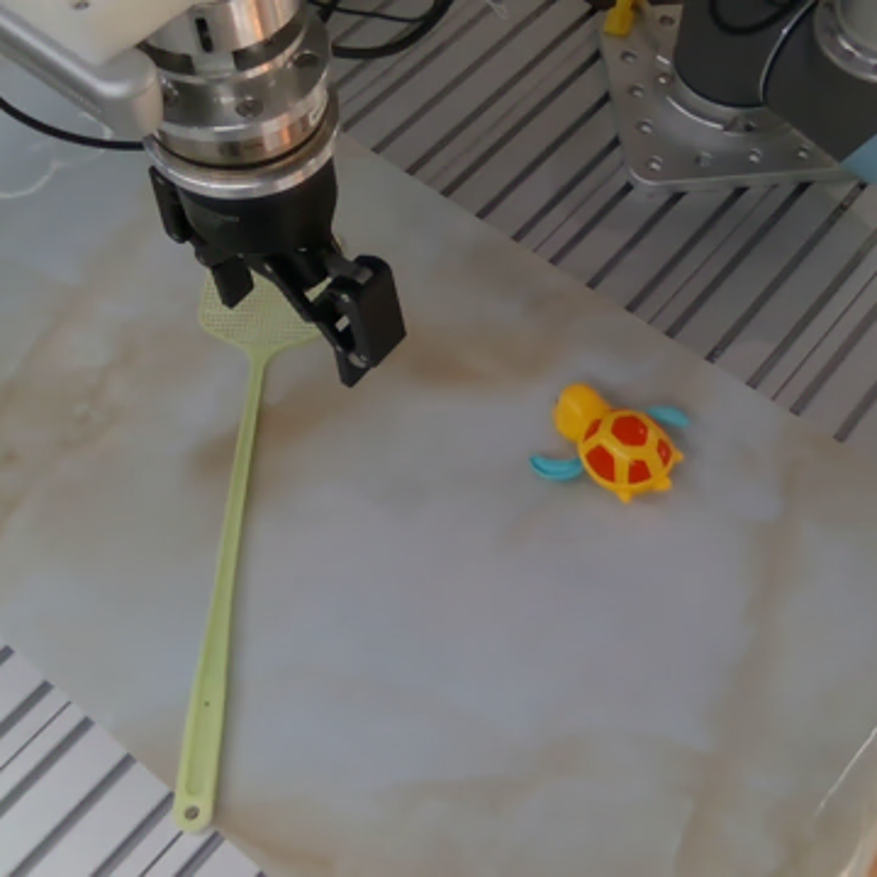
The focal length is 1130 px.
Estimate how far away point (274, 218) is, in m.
0.514
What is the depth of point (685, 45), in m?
0.980
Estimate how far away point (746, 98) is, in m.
0.983
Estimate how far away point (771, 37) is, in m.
0.903
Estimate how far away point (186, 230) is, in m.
0.616
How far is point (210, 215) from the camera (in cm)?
51.5
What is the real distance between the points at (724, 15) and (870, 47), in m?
0.147
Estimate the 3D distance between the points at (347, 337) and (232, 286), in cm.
10.3
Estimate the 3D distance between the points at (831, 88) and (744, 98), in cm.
12.9
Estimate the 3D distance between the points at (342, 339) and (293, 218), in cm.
8.3
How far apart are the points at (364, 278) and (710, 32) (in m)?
0.536
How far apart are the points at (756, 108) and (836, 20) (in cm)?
16.4
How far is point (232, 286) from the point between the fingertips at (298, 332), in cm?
4.6
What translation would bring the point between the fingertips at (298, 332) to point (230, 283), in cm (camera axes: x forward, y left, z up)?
-0.4, 3.8, 2.8
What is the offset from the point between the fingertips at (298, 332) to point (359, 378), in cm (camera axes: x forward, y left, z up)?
-2.8, -3.9, -2.8
